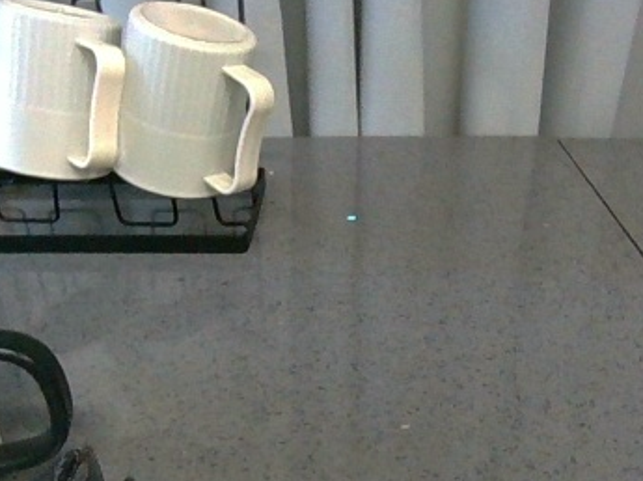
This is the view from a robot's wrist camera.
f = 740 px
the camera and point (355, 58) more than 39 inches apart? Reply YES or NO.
NO
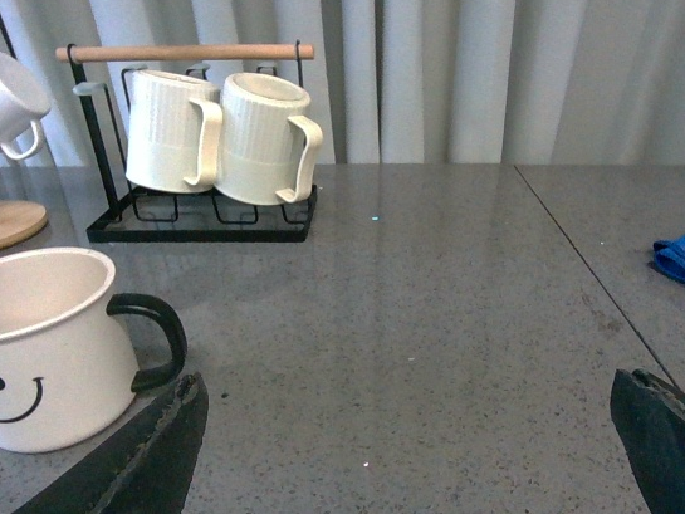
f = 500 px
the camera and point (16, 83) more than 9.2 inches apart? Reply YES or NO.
YES
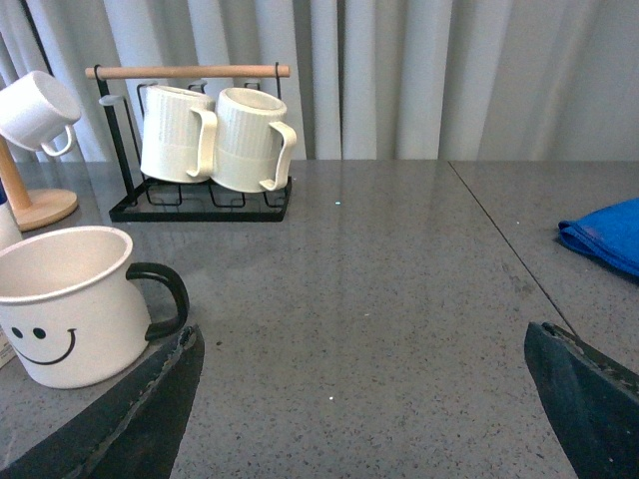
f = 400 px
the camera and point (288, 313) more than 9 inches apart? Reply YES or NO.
YES
